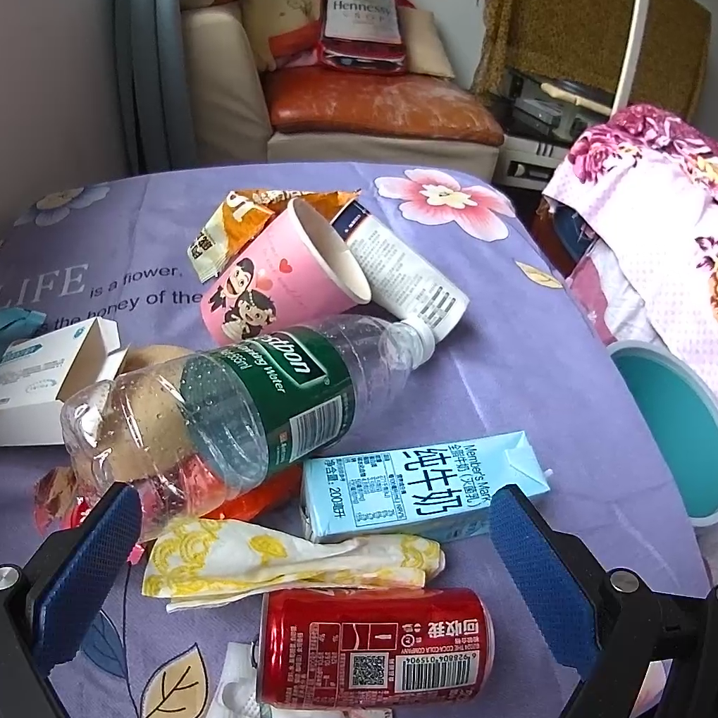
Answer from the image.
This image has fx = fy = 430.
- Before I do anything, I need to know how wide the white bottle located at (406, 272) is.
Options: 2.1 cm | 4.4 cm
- 4.4 cm
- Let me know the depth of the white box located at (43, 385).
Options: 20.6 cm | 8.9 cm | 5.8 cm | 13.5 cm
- 20.6 cm
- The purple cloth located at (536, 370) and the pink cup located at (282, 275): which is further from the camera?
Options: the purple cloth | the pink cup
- the purple cloth
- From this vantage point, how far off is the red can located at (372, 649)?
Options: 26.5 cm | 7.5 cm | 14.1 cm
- 14.1 cm
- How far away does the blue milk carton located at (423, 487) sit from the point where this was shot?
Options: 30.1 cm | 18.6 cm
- 18.6 cm
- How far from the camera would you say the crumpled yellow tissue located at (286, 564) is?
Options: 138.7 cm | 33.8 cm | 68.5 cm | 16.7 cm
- 16.7 cm
